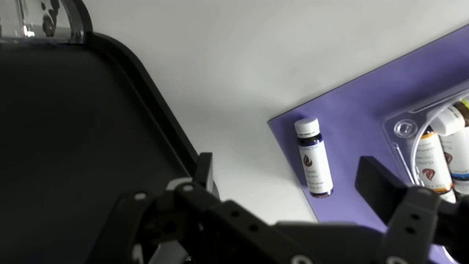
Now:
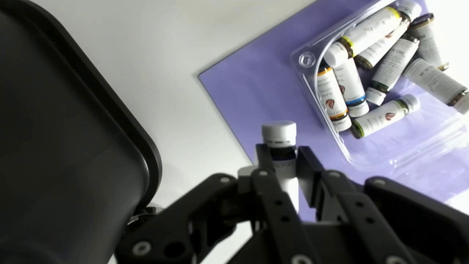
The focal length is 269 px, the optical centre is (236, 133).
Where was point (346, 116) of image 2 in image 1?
[450, 191]
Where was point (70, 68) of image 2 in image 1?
[144, 106]
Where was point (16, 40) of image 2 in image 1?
[100, 82]
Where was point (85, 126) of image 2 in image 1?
[150, 168]
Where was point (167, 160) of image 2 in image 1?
hidden
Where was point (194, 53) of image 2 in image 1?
[266, 98]
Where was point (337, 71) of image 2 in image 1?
[445, 137]
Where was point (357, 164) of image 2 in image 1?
hidden
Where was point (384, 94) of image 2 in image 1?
out of view
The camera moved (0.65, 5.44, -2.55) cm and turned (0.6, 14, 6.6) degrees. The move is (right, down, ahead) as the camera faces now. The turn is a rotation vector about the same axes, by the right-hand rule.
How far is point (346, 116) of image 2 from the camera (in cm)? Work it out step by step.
In image 1: (450, 191)
Lens distortion: small
Without the rotation = (450, 191) rotated by (-0.6, -14, -6.6) degrees = (363, 167)
Parallax in y = 167 − 116 = 51 px
Pixels from centre = 167 − 133 = 34 px
Depth = (focal length × move down − pixels from centre × move ahead) / parallax = (269 × 5.44 − 34 × (-2.55)) / 51 = (1463.36 − (-86.7)) / 51 = 1550.06 / 51 = 30.4 cm
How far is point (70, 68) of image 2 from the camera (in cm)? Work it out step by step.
In image 1: (144, 106)
Lens distortion: small
Without the rotation = (144, 106) rotated by (-0.6, -14, -6.6) degrees = (60, 122)
Parallax in y = 122 − 68 = 54 px
Pixels from centre = 122 − 133 = -11 px
Depth = (focal length × move down − pixels from centre × move ahead) / parallax = (269 × 5.44 − (-11) × (-2.55)) / 54 = (1463.36 − 28.05) / 54 = 1435.31 / 54 = 26.6 cm
